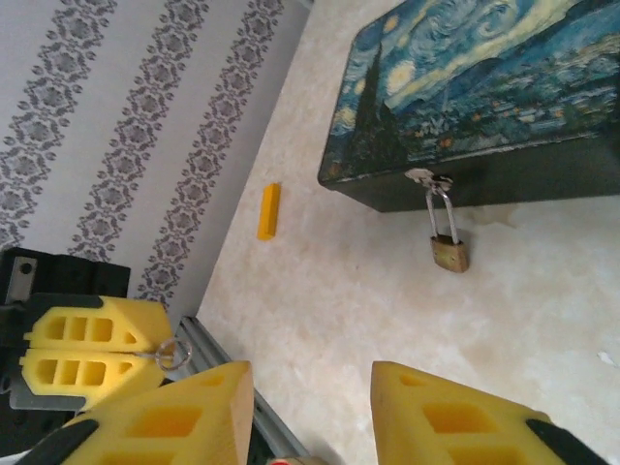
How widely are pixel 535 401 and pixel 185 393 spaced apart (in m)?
0.253

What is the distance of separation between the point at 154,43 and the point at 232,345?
0.541 m

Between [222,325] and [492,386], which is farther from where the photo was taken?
[222,325]

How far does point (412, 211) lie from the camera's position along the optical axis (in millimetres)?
379

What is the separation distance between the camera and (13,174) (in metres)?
0.597

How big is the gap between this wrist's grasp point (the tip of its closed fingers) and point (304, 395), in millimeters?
354

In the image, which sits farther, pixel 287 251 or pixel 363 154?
pixel 287 251

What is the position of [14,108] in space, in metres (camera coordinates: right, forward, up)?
(-0.459, 0.585, 0.198)

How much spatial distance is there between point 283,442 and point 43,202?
541 millimetres

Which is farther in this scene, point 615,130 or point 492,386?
point 492,386

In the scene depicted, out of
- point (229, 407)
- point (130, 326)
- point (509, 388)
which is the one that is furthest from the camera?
point (509, 388)

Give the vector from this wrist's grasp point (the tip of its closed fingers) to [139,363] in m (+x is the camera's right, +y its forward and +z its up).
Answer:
(-0.076, 0.074, -0.021)

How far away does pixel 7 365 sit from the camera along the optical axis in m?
0.180

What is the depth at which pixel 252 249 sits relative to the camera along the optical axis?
629 millimetres

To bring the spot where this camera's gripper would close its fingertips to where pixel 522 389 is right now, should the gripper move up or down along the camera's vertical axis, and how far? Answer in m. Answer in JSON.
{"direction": "down", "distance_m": 0.067}

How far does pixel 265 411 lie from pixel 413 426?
1.434ft

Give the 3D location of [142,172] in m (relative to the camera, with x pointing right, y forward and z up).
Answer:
(-0.307, 0.697, 0.117)

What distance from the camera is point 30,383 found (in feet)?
0.559

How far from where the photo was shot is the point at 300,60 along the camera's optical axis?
716 mm

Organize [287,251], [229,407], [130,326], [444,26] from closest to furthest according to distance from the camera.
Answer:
[229,407] < [130,326] < [444,26] < [287,251]

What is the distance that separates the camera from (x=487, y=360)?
10.88 inches

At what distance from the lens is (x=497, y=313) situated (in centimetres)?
28.1

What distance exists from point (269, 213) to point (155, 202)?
0.867 ft

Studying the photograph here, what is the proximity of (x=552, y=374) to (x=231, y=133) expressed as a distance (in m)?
0.686

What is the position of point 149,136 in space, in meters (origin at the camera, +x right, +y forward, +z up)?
(-0.293, 0.693, 0.184)

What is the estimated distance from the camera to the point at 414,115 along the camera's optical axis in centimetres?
29.2

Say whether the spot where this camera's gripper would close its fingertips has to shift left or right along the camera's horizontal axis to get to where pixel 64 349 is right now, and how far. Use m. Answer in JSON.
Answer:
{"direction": "left", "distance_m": 0.114}
